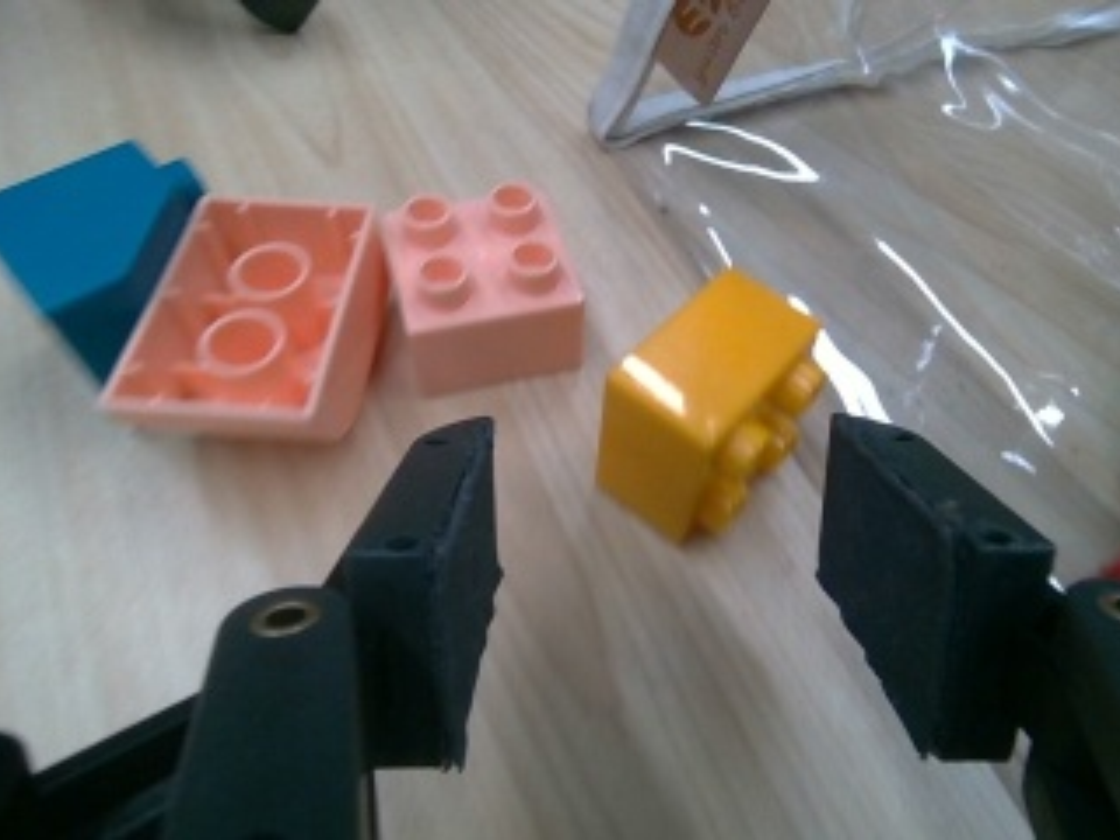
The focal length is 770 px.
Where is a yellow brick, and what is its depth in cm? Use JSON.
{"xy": [708, 393], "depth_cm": 10.8}
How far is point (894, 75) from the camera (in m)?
0.215
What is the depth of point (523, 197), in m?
0.145
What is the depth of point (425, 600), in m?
0.066
